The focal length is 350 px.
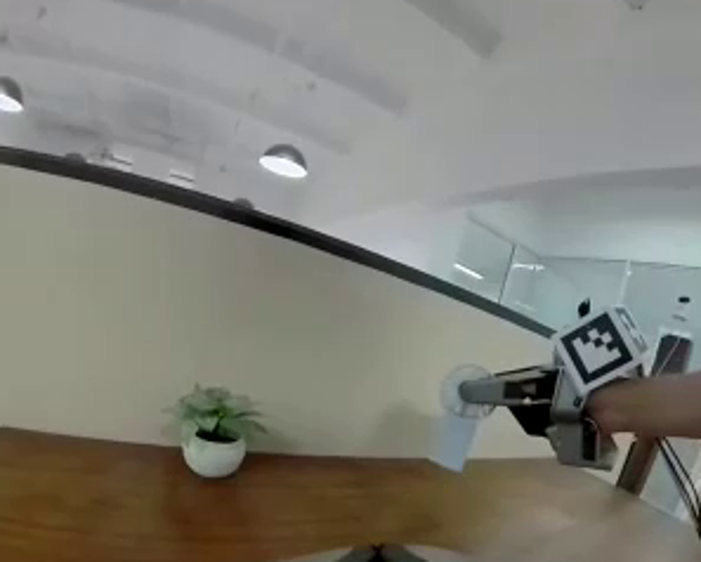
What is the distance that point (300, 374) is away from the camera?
0.417m

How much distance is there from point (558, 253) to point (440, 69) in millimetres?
2542

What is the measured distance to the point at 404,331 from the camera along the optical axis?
48.1cm

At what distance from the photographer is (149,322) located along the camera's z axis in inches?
13.58

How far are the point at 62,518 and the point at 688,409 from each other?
1.716 ft

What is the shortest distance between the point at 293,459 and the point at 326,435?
0.181ft

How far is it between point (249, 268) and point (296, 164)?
12.199 feet

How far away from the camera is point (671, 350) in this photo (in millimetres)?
1324

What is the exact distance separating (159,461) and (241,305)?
18.6cm

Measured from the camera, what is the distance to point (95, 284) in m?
0.322

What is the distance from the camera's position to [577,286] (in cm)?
384.1

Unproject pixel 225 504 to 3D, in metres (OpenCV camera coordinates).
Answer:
(-0.117, 0.193, 0.270)

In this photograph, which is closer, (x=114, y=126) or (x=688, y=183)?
(x=688, y=183)

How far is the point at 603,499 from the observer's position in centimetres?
46.7

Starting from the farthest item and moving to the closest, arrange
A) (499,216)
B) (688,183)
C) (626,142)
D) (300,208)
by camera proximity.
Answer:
(300,208)
(499,216)
(626,142)
(688,183)

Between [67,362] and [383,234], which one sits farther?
[383,234]

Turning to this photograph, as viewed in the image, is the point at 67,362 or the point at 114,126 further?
the point at 114,126

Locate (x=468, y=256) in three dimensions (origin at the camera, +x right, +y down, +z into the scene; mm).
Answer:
(1360, -321, 4086)

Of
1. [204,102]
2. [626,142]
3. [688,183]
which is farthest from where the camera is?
[204,102]

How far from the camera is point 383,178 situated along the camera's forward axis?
15.020 ft

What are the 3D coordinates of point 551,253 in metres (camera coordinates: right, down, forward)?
(2.553, -0.443, 4.273)

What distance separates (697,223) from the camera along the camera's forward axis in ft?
8.694

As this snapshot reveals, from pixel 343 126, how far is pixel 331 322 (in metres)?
4.760
